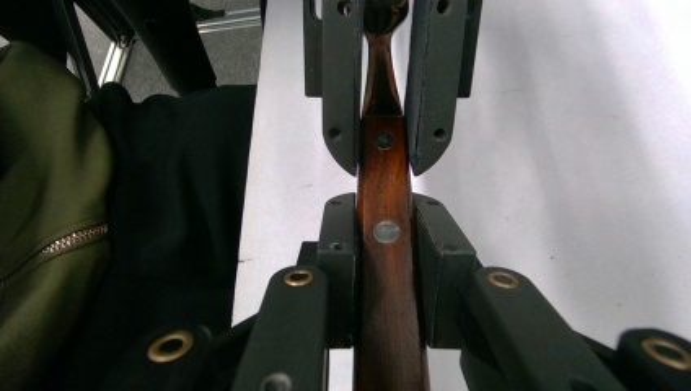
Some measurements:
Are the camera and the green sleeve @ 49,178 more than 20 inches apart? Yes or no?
no
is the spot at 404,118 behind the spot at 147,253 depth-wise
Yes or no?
no
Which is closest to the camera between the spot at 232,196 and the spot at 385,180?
The spot at 385,180, by the look of it.
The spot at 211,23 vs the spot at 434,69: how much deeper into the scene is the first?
The gap is 43 inches.
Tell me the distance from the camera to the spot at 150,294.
That's 9 inches.
